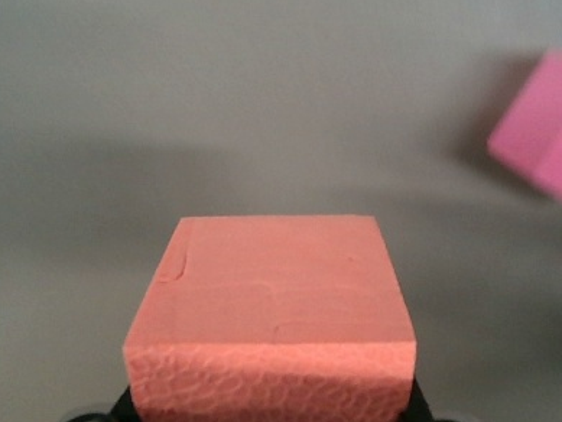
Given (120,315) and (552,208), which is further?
(120,315)

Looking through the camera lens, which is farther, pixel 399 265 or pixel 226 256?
pixel 399 265

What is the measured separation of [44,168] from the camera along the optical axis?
0.997ft

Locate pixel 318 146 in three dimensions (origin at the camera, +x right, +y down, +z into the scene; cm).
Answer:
(2.0, -3.5, 29.8)

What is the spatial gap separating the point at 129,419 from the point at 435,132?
0.732ft

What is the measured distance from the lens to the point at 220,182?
30.6 cm

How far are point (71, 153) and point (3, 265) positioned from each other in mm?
78

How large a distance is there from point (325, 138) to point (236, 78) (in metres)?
0.056

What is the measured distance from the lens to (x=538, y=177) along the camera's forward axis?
9.55 inches

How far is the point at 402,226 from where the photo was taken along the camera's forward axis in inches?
12.33

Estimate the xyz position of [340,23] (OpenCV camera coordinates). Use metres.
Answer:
(0.030, -0.094, 0.277)

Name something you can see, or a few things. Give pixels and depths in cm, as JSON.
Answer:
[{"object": "orange block", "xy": [270, 336], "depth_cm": 11.5}]

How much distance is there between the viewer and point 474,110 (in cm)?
29.1

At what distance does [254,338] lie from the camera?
115 mm

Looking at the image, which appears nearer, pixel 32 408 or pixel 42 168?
pixel 42 168

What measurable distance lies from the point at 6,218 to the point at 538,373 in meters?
0.327

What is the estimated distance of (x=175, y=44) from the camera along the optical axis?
11.07 inches

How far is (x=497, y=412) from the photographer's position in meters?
0.355
